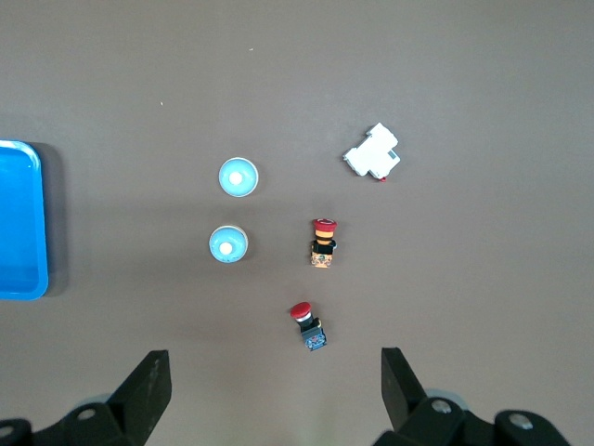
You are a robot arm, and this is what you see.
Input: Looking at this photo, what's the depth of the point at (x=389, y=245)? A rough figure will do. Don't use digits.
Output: Six hundred seventeen millimetres
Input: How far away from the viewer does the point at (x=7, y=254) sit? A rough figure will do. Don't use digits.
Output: Six hundred fourteen millimetres
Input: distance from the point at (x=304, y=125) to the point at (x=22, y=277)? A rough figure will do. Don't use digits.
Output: Five hundred fifty-three millimetres
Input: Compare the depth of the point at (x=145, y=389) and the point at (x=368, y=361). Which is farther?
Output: The point at (x=368, y=361)
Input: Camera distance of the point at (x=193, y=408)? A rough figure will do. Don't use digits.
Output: Six hundred seventy-two millimetres
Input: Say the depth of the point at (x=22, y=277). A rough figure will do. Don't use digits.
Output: Six hundred twenty millimetres
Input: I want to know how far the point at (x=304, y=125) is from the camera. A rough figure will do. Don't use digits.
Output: Five hundred eighty-two millimetres
